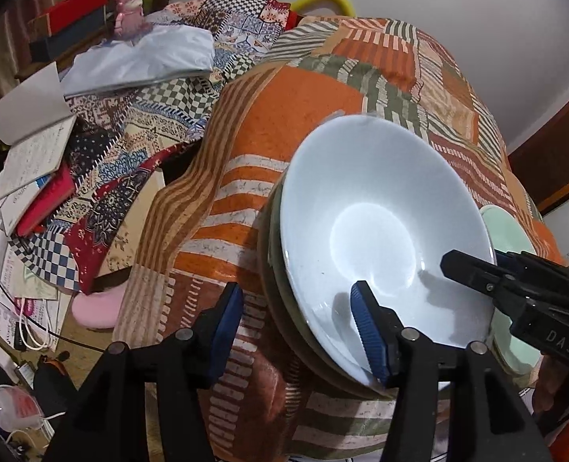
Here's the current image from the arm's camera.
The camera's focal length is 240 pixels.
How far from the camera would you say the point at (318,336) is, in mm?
78 mm
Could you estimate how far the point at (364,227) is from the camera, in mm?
143 mm
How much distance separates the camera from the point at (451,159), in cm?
25.2 cm
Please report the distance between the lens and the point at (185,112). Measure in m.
0.403 m
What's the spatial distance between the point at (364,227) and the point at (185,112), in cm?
42.0 cm
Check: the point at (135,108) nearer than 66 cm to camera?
Yes
